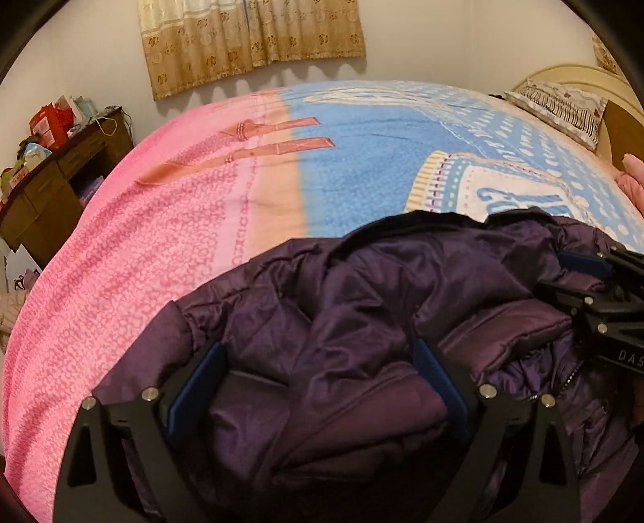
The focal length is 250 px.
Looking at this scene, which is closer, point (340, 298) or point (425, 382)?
point (425, 382)

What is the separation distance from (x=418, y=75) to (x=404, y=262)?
1.818 metres

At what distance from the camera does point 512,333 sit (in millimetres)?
84

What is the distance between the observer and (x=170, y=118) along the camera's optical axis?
3.956 ft

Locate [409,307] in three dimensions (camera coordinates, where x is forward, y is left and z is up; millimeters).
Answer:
(108, -44, -16)

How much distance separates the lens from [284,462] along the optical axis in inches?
2.61

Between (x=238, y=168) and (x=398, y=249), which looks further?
(x=238, y=168)

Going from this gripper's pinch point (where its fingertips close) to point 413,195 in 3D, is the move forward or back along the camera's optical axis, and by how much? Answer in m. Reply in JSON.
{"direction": "forward", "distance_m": 0.058}

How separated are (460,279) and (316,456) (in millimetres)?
99

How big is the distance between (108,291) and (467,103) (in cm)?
84.3

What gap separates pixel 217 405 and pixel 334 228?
0.135m

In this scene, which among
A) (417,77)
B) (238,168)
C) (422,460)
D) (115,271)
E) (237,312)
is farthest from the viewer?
(417,77)

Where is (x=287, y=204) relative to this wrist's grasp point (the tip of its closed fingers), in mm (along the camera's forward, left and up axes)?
(68, 21, 92)

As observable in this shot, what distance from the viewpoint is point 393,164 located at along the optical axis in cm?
22.3

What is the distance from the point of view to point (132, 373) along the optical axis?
89 mm

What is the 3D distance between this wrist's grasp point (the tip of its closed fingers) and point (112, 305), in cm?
14.6

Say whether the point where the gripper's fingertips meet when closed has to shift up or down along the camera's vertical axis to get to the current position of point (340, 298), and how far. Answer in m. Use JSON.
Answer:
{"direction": "up", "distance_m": 0.024}

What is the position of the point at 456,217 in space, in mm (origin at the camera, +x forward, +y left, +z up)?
(132, -88, 34)

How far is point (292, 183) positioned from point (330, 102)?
1.059 feet

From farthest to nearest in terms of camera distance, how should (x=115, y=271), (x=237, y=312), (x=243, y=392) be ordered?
(x=115, y=271)
(x=237, y=312)
(x=243, y=392)

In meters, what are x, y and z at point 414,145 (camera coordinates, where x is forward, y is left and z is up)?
(0.247, -0.119, 0.152)

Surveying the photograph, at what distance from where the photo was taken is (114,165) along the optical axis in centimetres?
103.9

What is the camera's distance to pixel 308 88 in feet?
1.914

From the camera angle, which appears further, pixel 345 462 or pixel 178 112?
pixel 178 112

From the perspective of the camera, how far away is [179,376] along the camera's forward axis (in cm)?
7.6

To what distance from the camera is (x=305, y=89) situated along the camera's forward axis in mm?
571

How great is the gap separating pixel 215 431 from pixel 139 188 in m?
0.281
